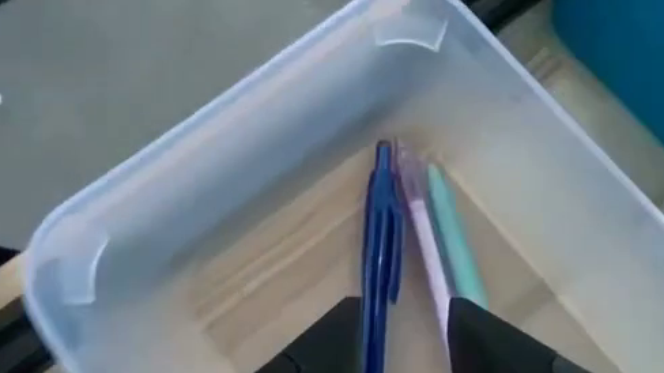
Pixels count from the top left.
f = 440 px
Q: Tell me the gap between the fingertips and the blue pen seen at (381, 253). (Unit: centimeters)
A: 4.8 centimetres
